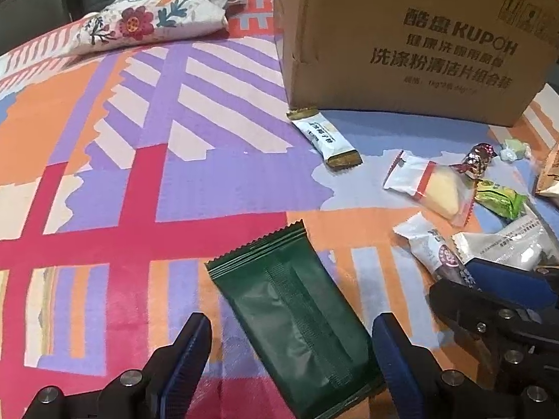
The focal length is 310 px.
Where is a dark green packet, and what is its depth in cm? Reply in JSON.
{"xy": [308, 338], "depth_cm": 13.1}
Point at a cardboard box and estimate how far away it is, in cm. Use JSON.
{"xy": [389, 17], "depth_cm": 14.8}
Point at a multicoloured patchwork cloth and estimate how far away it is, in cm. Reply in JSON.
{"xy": [69, 221], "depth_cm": 16.3}
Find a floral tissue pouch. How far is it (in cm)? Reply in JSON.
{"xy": [175, 10], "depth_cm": 24.5}
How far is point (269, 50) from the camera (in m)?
0.268
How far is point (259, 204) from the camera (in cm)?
17.5
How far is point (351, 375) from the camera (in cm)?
12.4
